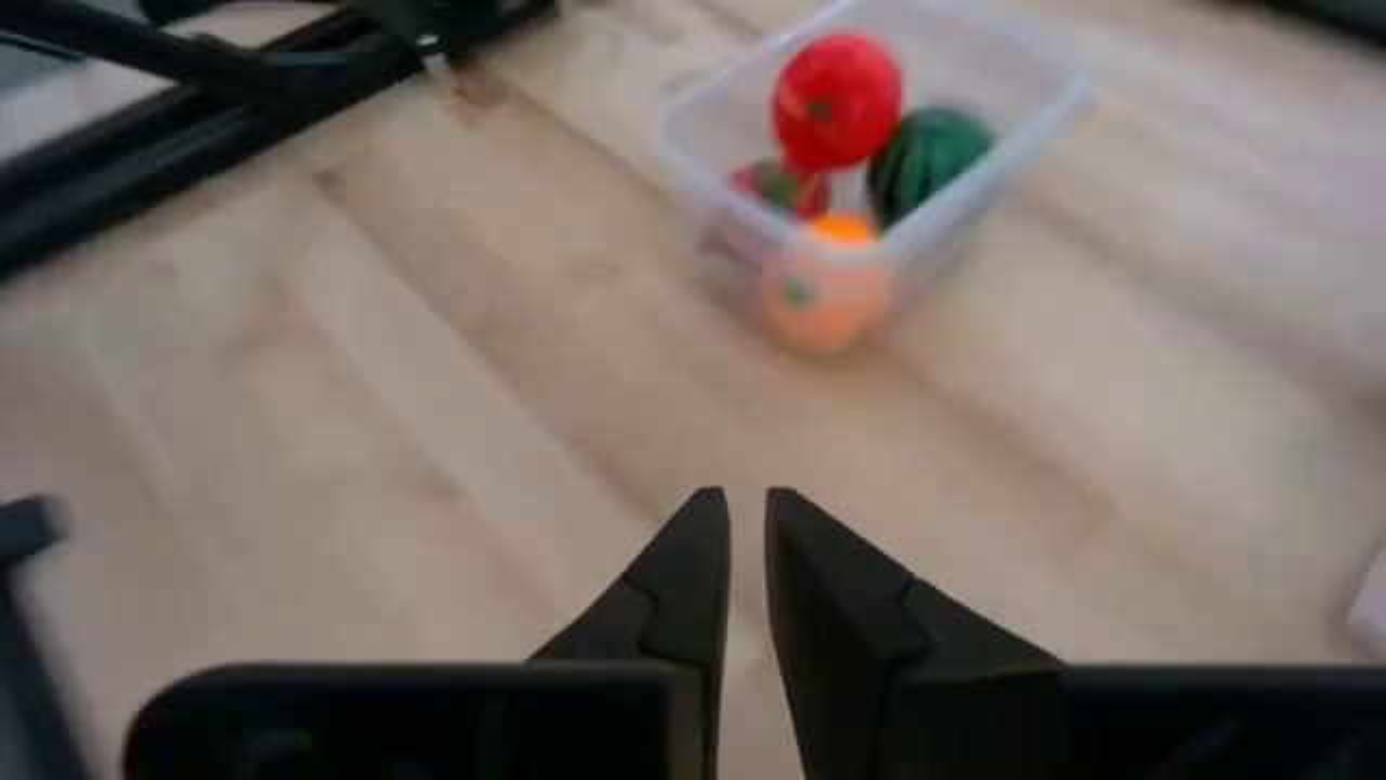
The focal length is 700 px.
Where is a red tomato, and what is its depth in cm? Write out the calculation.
Location: (837, 98)
Endpoints: (774, 133), (900, 70)
Size in pixels = sqrt((900 - 774)^2 + (133 - 70)^2) = 141 px
Physical size: about 6.0 cm
Depth = focal length * physical size / size in pixels = 700 * 6.0 / 141 = 29.8 cm
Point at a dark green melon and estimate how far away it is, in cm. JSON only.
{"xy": [927, 159], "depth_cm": 30.8}
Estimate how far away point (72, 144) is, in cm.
41.1
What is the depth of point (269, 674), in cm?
3.5
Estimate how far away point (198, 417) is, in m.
0.323
